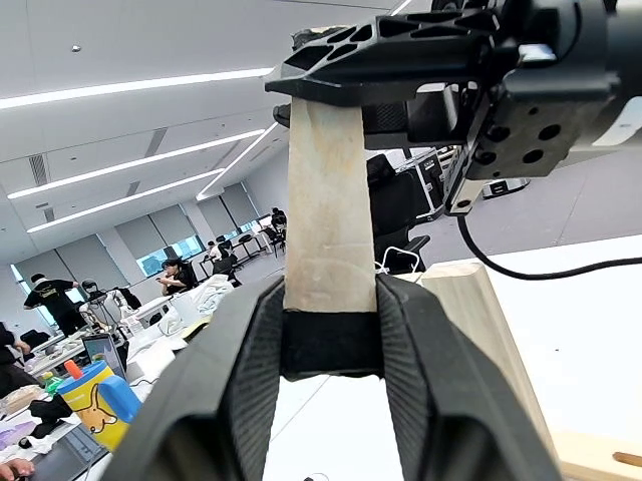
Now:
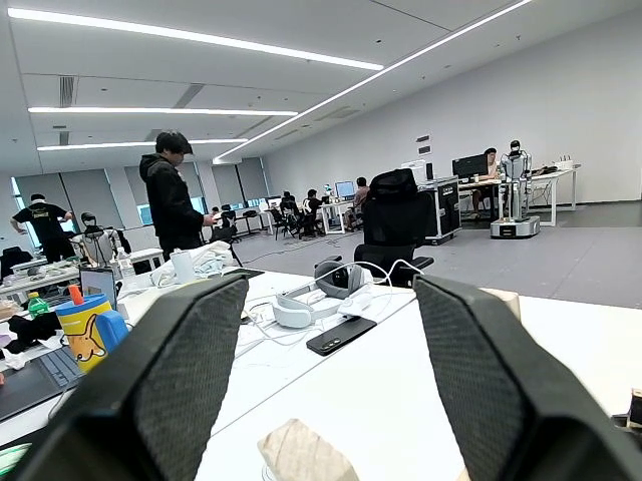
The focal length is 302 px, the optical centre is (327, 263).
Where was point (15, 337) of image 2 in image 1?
[39, 421]
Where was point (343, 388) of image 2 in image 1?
[357, 395]
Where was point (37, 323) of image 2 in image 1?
[56, 402]
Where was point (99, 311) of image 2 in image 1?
[100, 379]
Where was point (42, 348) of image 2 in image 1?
[66, 426]
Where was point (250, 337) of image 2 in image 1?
hidden
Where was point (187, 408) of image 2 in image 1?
on the gripper
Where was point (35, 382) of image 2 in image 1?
[64, 462]
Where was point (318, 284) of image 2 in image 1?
hidden
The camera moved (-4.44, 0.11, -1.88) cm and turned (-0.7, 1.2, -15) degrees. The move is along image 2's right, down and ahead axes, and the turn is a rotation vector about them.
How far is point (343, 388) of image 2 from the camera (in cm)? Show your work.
Same point in image 1: (357, 395)
Lens distortion: small
Corrected for the turn = (357, 395) rotated by (0.7, -1.2, 15) degrees = (316, 393)
Shift in x = 316 - 343 = -27 px
Pixels from centre = 316 - 327 = -11 px
Depth = (focal length × move right - pixels from centre × move ahead) / shift = (302 × (-4.44) - (-11) × (-1.88)) / (-27) = (-1340.88 - 20.68) / (-27) = -1361.56 / (-27) = 50.4 cm
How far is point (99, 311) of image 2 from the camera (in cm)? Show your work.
Same point in image 1: (100, 379)
Lens distortion: small
Corrected for the turn = (100, 379) rotated by (0.7, -1.2, 15) degrees = (68, 313)
Shift in x = 68 - 99 = -31 px
Pixels from centre = 68 - 327 = -259 px
Depth = (focal length × move right - pixels from centre × move ahead) / shift = (302 × (-4.44) - (-259) × (-1.88)) / (-31) = (-1340.88 - 486.92) / (-31) = -1827.8 / (-31) = 59.0 cm
